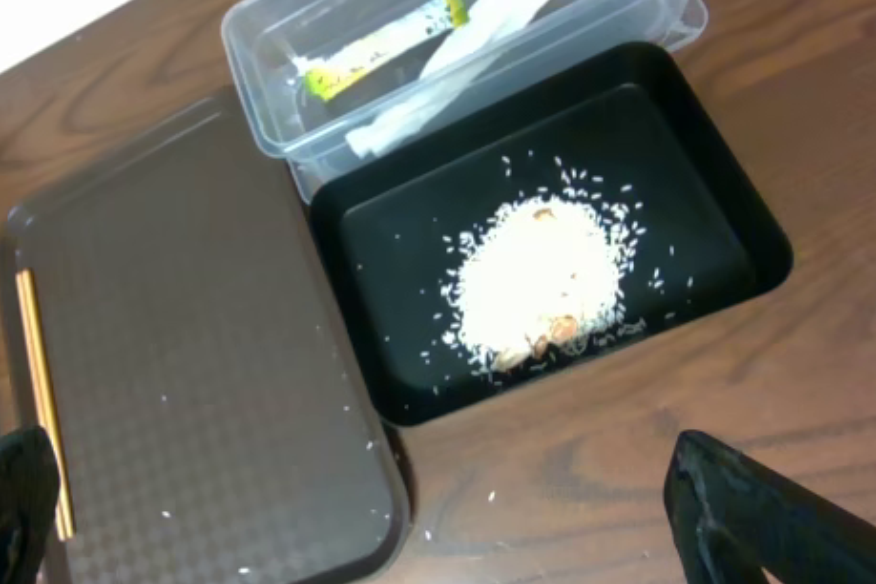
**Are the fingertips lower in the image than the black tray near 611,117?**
Yes.

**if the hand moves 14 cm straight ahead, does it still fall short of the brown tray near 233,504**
Yes.

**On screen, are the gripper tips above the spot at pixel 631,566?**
Yes.

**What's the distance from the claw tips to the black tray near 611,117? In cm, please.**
41.9

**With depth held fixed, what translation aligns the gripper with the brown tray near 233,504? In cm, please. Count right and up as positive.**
[-9.1, -28.9]

